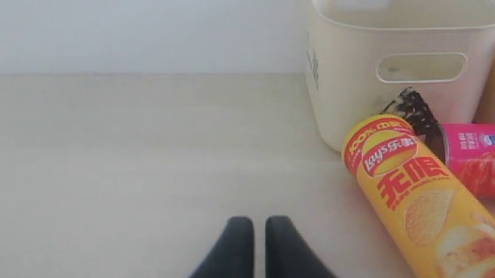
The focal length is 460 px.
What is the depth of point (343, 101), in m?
0.465
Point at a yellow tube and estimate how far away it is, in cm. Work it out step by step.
Position in the image: (445, 253)
Endpoints: (412, 267), (491, 215)
Apparent span = √((491 - 412)² + (267 - 215)²) = 95 px
Real span ≈ 6.4 cm
Depth = focal length × real span / apparent span = 460 × 6.4 / 95 = 31.0 cm
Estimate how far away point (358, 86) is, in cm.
44.6
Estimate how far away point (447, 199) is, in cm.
32.9
